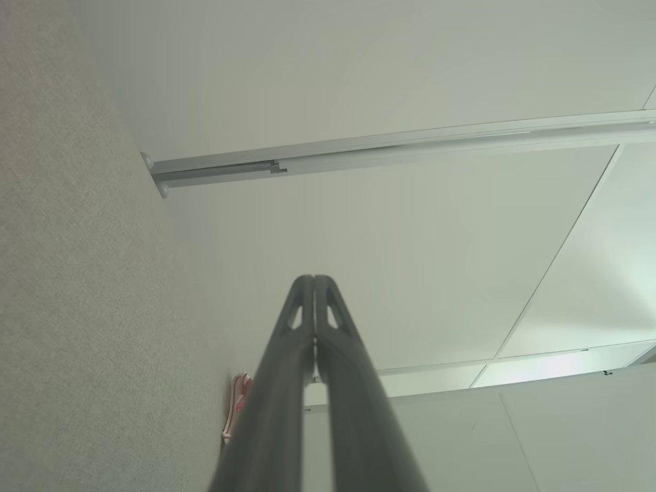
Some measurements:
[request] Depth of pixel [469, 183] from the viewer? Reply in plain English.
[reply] That's 30.5 inches.
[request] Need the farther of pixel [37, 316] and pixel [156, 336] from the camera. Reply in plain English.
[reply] That's pixel [156, 336].
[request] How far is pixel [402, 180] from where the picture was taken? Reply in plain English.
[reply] 29.9 inches from the camera.
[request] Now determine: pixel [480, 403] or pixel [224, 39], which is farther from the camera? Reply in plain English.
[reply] My answer is pixel [480, 403].
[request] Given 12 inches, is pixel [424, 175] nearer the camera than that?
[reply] No.
